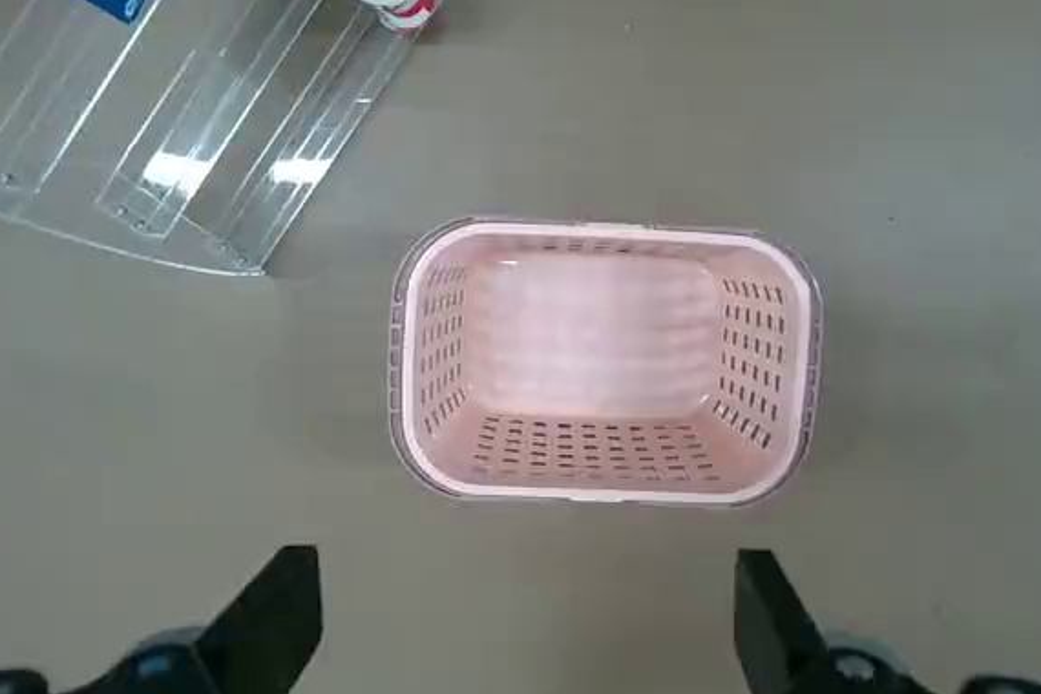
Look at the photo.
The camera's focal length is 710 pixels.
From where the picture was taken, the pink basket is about 66.8 cm away.
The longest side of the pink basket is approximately 29.9 cm.
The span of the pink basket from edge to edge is 19.6 cm.
